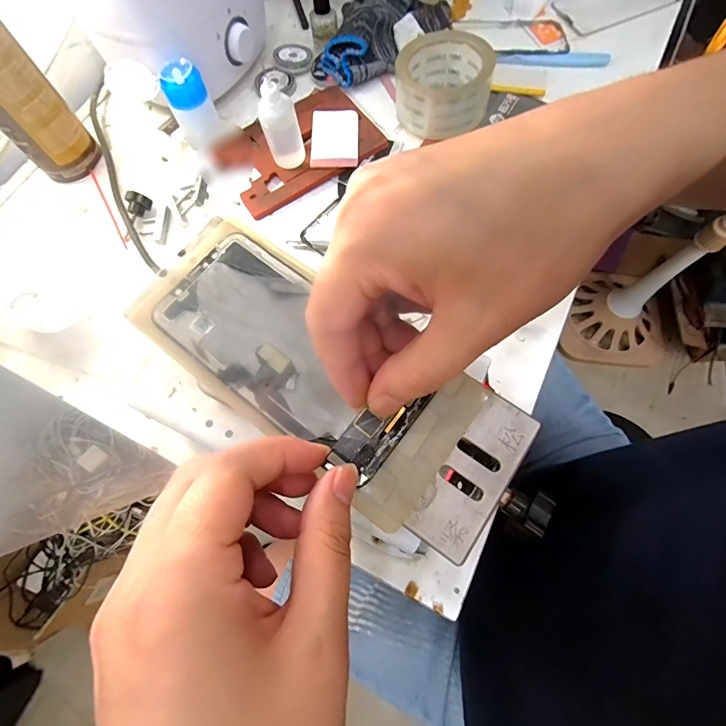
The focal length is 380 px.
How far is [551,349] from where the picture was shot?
33.4cm

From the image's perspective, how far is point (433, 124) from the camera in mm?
404

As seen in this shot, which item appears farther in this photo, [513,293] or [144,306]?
[144,306]

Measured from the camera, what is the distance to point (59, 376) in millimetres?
347

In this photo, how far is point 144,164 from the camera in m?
0.42

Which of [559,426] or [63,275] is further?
[559,426]

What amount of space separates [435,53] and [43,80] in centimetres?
38.4

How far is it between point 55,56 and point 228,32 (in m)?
0.21

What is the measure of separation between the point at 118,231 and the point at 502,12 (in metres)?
0.53

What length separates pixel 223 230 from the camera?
21.0 centimetres

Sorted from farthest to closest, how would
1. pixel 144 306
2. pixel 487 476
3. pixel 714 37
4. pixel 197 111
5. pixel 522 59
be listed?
1. pixel 714 37
2. pixel 522 59
3. pixel 197 111
4. pixel 144 306
5. pixel 487 476

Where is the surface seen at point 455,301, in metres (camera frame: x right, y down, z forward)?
(0.029, -0.020, 0.122)

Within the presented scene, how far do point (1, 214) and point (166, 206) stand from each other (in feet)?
0.60

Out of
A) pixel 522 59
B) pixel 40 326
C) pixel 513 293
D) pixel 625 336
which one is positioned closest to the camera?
pixel 513 293

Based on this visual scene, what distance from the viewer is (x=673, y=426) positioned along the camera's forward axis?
102.8 centimetres

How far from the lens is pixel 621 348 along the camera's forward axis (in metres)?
1.08

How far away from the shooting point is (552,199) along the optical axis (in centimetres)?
10.4

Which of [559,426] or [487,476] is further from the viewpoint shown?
[559,426]

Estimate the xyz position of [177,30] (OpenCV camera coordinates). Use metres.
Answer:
(-0.177, -0.316, 0.365)

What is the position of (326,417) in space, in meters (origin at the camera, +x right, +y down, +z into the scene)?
(-0.017, 0.025, 0.178)

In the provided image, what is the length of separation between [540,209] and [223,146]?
0.41 meters

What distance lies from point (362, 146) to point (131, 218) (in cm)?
25.1

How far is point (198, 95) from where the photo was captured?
15.20 inches
